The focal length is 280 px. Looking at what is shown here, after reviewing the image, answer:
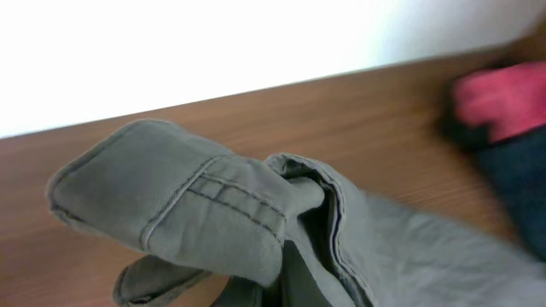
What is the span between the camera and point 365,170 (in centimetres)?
40.3

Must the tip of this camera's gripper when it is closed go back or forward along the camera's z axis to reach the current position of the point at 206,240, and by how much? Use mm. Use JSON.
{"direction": "back", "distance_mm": 19}

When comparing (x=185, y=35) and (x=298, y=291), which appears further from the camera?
(x=185, y=35)

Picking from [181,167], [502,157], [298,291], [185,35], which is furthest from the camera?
[502,157]

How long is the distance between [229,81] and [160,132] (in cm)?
33.9

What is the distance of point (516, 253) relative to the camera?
1.137 feet

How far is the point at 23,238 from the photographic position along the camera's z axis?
294mm

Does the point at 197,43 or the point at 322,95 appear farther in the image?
the point at 322,95

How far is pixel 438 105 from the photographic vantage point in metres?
0.505

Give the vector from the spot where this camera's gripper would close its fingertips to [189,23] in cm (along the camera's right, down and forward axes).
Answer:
(-9.3, -18.5, 22.5)

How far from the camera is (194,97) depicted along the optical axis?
414 mm

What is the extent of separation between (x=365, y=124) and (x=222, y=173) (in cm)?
41.1

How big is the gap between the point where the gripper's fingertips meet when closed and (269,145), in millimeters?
312

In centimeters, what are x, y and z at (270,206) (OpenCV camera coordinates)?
(0.0, 1.5, 7.8)

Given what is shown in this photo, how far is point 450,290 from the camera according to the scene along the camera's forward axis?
0.318 metres

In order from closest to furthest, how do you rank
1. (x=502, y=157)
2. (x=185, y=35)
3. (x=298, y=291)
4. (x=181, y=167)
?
(x=298, y=291) → (x=181, y=167) → (x=185, y=35) → (x=502, y=157)

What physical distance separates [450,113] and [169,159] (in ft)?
1.731

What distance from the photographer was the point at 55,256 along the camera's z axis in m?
0.289

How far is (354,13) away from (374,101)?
0.528 ft

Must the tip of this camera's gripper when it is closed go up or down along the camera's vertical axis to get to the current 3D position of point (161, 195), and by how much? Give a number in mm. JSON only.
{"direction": "up", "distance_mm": 22}

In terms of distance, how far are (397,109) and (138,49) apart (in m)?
0.412

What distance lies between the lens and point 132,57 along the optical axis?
0.330m

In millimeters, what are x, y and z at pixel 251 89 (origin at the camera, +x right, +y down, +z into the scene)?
(-31, -101, 441)

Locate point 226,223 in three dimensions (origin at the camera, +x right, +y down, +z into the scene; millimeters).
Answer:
(-12, 19, 76)

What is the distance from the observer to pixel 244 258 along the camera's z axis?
0.238 ft

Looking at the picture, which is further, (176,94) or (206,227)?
(176,94)

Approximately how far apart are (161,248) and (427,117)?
0.516 m
